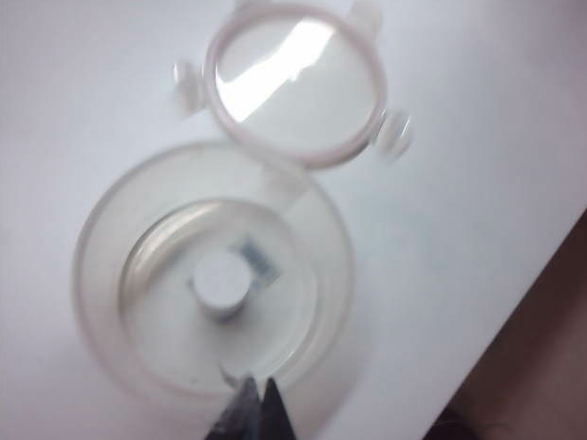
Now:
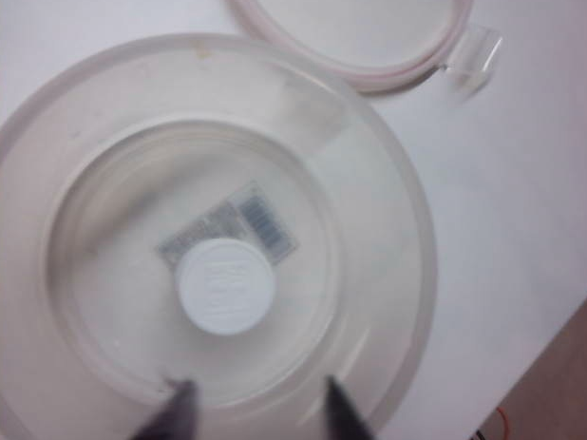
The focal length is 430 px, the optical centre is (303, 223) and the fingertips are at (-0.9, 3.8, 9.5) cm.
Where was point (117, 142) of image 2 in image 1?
[159, 217]
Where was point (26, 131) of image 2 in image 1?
[104, 214]
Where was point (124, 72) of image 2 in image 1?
[158, 171]
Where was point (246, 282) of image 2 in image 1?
[236, 275]
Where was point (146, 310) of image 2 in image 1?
[181, 323]
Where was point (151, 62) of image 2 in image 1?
[171, 163]
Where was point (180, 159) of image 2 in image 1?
[200, 223]
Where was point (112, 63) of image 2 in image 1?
[150, 167]
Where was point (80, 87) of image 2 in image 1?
[133, 184]
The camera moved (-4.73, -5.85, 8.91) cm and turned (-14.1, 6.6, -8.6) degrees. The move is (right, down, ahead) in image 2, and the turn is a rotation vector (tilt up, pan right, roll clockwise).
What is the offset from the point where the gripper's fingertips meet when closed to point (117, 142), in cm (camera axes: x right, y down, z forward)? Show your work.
In image 1: (159, 217)
Lens distortion: small
Without the rotation = (159, 217) rotated by (14.1, -6.6, 8.6) degrees = (105, 78)
Shift in y = 78 − 142 = -64 px
Pixels from centre = 78 − 223 = -145 px
Depth = (focal length × move down − pixels from centre × move ahead) / shift = (430 × (-5.85) − (-145) × 8.91) / (-64) = (-2515.5 − (-1291.95)) / (-64) = -1223.55 / (-64) = 19.1 cm
Right of the camera = (x − centre x) × depth / focal length = (117 − 303) × 19.1 / 430 = -8.3 cm
Down from the camera = (y − centre y) × depth / focal length = (142 − 223) × 19.1 / 430 = -3.6 cm
From the fingertips = (right, down, depth) − fingertips = (-8.3, -3.6, 19.1) − (-0.9, 3.8, 9.5) = (-7.4, -7.4, 9.6) cm
Would closing now pinch that exact spot? no
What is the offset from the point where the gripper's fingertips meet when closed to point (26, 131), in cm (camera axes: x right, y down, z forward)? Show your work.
In image 1: (104, 214)
Lens distortion: small
Without the rotation = (104, 214) rotated by (14.1, -6.6, 8.6) degrees = (41, 64)
Shift in y = 64 − 131 = -67 px
Pixels from centre = 64 − 223 = -159 px
Depth = (focal length × move down − pixels from centre × move ahead) / shift = (430 × (-5.85) − (-159) × 8.91) / (-67) = (-2515.5 − (-1416.69)) / (-67) = -1098.81 / (-67) = 16.4 cm
Right of the camera = (x − centre x) × depth / focal length = (26 − 303) × 16.4 / 430 = -10.6 cm
Down from the camera = (y − centre y) × depth / focal length = (131 − 223) × 16.4 / 430 = -3.5 cm
From the fingertips = (right, down, depth) − fingertips = (-10.6, -3.5, 16.4) − (-0.9, 3.8, 9.5) = (-9.7, -7.3, 6.9) cm
Would closing now pinch that exact spot? no
